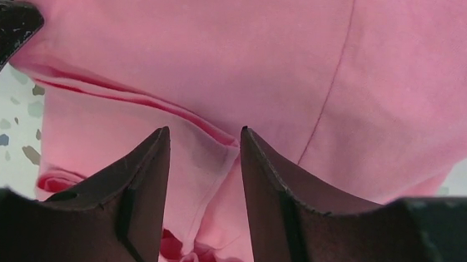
**Question:** From the fingertips, how far forward (along the gripper axis) is the pink cloth @ 206,14? Roughly is fine.
**Answer:** 2 inches

